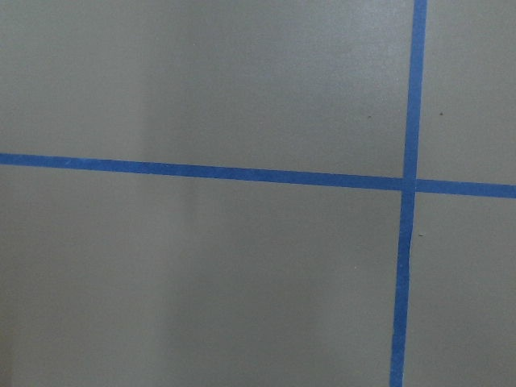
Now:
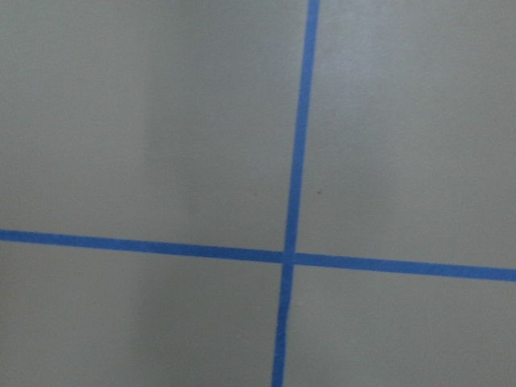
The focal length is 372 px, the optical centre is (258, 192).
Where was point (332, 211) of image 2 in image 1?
[457, 133]
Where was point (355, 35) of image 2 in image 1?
out of view
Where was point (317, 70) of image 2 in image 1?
out of view
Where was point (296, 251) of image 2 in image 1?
[417, 177]
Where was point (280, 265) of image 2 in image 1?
[399, 193]
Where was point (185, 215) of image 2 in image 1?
[293, 142]
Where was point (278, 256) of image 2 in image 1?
[397, 183]
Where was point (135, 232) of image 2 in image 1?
[239, 162]
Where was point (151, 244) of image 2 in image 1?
[257, 174]
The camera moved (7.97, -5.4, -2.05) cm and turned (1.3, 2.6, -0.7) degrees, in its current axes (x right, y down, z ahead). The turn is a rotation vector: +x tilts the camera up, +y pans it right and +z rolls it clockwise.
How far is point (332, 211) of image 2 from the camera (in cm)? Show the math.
Same point in image 1: (457, 133)
Lens distortion: small
With the camera's turn undone = (457, 133) rotated by (-1.3, -2.6, 0.7) degrees = (436, 145)
Parallax in x = 436 - 332 = 104 px
Pixels from centre = 436 - 258 = 178 px
Depth = (focal length · move right - pixels from centre · move ahead) / parallax = (372 · 7.97 - 178 · (-2.05)) / 104 = (2964.84 - (-364.9)) / 104 = 3329.74 / 104 = 32.0 cm
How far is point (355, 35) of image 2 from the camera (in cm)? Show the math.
Same point in image 1: out of view, so can't triangulate
Estimated depth ≈ 32.9 cm
